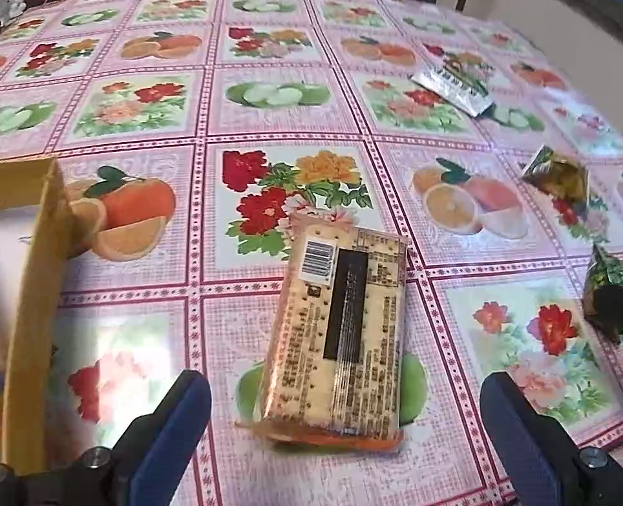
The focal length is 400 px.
**Question:** depth of the tablecloth at pixel <285, 128>
Round it.
**Answer:** ~28 centimetres

**Question:** depth of pixel <549, 76>
Round it.
**Answer:** ~46 centimetres

**Question:** depth of pixel <380, 366>
Round it.
**Answer:** ~16 centimetres

**Question:** depth of pixel <463, 192>
Round it.
**Answer:** ~26 centimetres

